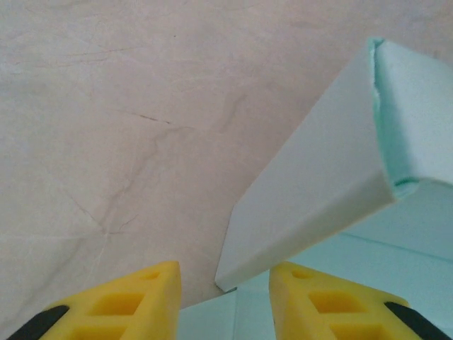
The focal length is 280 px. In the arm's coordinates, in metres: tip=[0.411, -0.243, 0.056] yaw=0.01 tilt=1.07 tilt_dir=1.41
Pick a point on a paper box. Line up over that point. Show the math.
Paper box: at (318, 191)
Going straight down, the gripper lands at: (201, 294)
Error right in the picture ≈ 0.011 m
Error up in the picture ≈ 0.011 m
Picture right, in the arm's axes = (cos(yaw), sin(yaw)) = (cos(0.01), sin(0.01)) = (1.000, 0.010)
Picture up, in the arm's axes = (-sin(yaw), cos(yaw)) = (-0.010, 1.000)
Move = error right × picture right + error up × picture up = 0.011 × (1.000, 0.010) + 0.011 × (-0.010, 1.000) = (0.011, 0.011) m
Target = tip + move = (0.411, -0.243) + (0.011, 0.011) = (0.422, -0.232) m
Distance to move = √(0.011² + 0.011²) = 0.016 m
Already lined up (within 0.02 m)? 0.016 < 0.02, so yes
